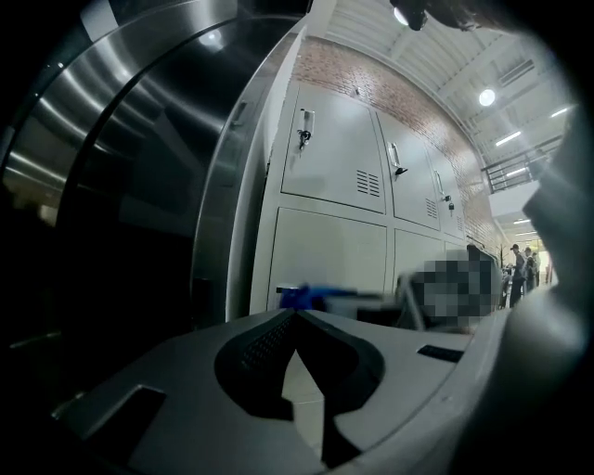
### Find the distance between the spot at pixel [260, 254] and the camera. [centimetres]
Close to 23.8 cm.

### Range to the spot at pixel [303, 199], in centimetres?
Its depth is about 26.6 cm.

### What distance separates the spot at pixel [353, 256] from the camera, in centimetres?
Roughly 27.4 cm from the viewpoint.

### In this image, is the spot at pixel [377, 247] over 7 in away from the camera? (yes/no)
yes

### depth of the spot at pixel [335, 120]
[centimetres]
31.6 cm from the camera.

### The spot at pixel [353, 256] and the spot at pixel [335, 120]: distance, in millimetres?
Around 369 mm.

